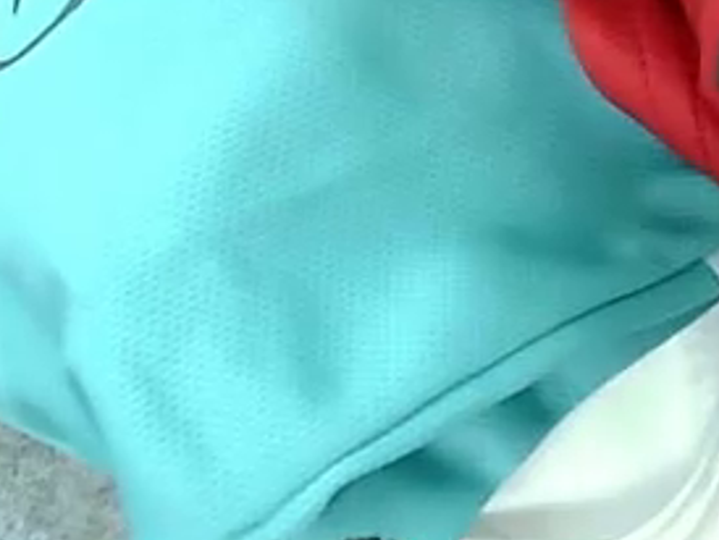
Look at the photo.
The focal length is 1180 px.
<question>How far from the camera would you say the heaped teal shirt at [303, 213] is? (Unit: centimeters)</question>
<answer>16.9</answer>
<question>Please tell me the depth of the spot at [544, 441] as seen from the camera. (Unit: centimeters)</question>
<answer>18.7</answer>
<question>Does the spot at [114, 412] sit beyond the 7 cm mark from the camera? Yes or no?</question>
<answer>yes</answer>
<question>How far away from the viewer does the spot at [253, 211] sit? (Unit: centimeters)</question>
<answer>16.9</answer>
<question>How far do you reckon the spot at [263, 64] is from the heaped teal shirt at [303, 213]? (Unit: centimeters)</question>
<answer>2.3</answer>
